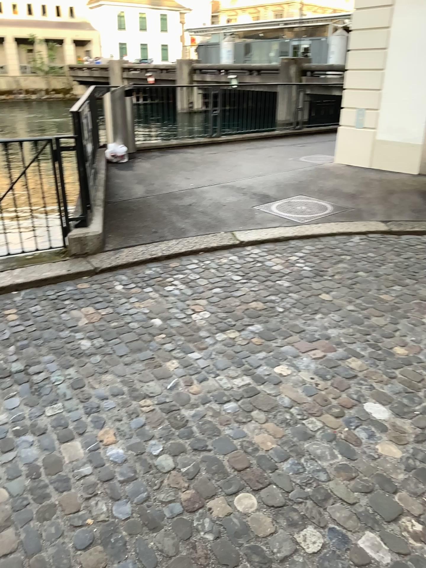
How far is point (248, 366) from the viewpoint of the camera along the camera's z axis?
262 centimetres

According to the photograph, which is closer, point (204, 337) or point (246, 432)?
point (246, 432)

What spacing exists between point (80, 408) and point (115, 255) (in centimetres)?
215

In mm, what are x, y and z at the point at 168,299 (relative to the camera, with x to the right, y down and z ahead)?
(-335, 127, 3504)

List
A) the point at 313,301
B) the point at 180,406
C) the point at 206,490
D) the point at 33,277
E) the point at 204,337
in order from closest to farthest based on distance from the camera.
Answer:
the point at 206,490
the point at 180,406
the point at 204,337
the point at 313,301
the point at 33,277

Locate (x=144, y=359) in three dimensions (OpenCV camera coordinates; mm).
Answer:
(-401, 444, 2729)

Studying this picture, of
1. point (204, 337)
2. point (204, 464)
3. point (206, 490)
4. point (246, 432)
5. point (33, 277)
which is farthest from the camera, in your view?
point (33, 277)

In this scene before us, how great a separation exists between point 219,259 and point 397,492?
2.75 meters

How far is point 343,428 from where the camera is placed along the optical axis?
83.5 inches

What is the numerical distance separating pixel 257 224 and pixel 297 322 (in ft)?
6.82

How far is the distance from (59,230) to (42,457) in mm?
2814

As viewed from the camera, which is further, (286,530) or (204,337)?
(204,337)

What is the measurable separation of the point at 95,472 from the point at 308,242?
3.28 m

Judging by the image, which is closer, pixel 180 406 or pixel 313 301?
pixel 180 406

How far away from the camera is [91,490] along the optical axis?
184 centimetres

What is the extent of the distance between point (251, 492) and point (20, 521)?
849mm

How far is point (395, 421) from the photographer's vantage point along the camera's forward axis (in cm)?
215

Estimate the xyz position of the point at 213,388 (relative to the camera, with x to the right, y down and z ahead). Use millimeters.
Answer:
(-5, 545, 2439)

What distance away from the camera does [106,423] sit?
2.21 meters

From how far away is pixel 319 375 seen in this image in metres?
2.52

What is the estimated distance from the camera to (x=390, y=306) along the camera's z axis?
3.27 meters

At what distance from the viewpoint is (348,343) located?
281 cm

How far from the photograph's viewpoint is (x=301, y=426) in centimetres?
215
